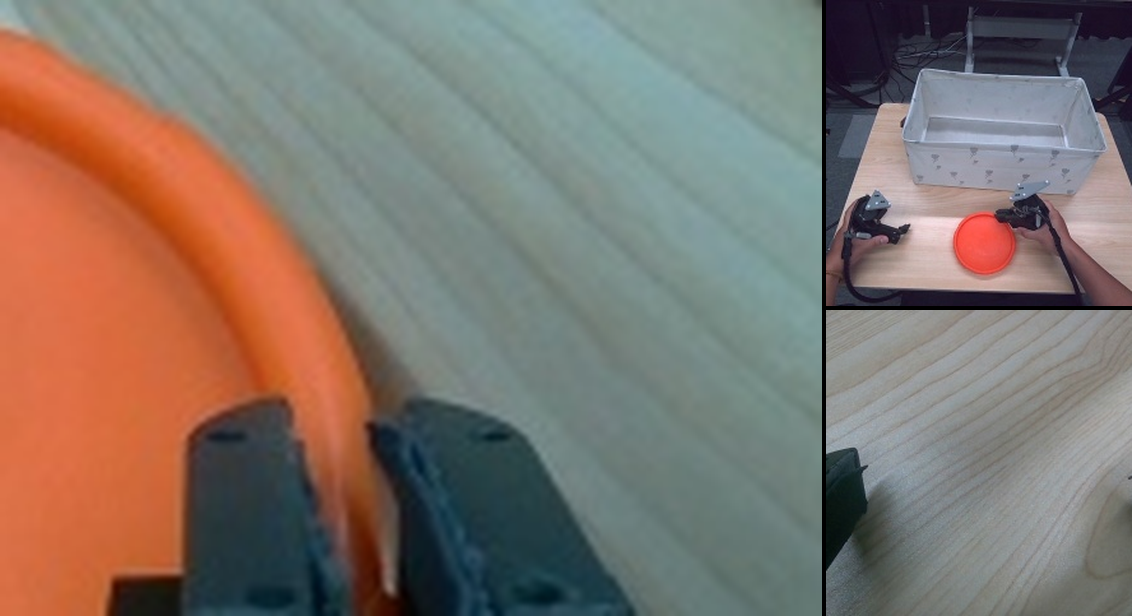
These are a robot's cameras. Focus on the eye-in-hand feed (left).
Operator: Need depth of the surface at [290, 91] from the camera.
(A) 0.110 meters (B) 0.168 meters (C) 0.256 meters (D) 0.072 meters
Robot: B
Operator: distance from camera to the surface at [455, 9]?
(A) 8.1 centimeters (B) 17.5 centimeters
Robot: B
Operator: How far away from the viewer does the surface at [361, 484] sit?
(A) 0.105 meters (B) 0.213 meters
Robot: A
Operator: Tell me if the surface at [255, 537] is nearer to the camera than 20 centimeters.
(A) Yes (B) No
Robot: A
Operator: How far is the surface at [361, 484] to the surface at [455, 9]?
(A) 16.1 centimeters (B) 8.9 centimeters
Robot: B
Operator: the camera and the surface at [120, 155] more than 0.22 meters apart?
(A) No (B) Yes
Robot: A
